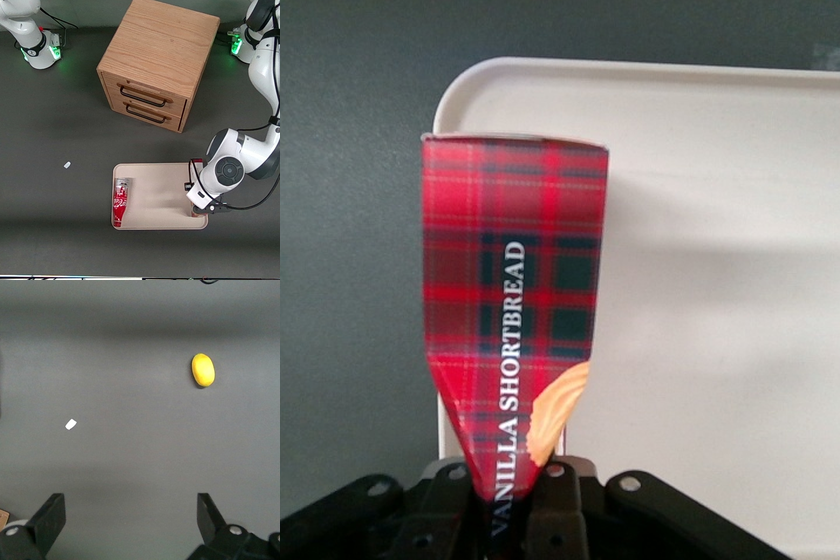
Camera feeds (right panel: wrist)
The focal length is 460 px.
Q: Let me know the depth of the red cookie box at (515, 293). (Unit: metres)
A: around 0.109m
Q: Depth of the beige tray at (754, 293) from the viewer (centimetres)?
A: around 24.4cm
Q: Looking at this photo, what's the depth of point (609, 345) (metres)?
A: around 0.242m
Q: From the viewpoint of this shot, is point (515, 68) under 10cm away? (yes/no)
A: no
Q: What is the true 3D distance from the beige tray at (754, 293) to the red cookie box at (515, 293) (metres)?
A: around 0.177m
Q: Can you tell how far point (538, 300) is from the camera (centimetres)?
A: around 11.0cm
